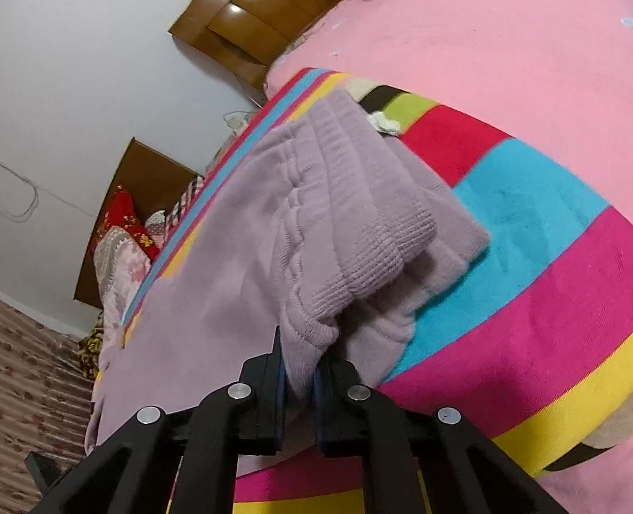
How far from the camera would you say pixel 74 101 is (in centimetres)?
102.9

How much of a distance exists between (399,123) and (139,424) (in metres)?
0.211

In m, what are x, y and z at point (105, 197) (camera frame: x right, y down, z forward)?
(-1.323, -0.391, 1.459)

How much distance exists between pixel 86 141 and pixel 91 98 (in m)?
0.265

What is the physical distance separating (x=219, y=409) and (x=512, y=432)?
0.310 feet

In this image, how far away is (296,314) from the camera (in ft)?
0.317

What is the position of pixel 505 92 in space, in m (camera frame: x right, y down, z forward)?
(0.204, -0.175, 0.224)

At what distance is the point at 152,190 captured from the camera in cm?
153.0

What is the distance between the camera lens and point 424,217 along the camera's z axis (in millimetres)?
92

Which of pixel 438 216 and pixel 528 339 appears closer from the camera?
pixel 528 339

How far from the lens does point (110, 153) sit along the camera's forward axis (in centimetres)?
131.7

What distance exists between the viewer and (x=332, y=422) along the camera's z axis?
0.232 ft

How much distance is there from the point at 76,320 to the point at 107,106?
1.974 metres

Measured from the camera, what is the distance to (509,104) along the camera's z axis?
21.6 centimetres

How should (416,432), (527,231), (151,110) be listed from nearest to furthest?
(416,432) → (527,231) → (151,110)

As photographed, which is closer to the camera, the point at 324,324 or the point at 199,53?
the point at 324,324

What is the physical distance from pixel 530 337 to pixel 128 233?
1.633 metres

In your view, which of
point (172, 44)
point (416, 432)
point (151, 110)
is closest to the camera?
point (416, 432)

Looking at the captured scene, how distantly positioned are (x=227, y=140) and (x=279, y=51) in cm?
59.1

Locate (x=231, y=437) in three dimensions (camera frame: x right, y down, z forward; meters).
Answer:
(-0.021, 0.046, 0.062)

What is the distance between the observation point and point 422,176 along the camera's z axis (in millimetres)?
126

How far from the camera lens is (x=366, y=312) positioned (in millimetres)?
109

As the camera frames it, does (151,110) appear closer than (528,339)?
No
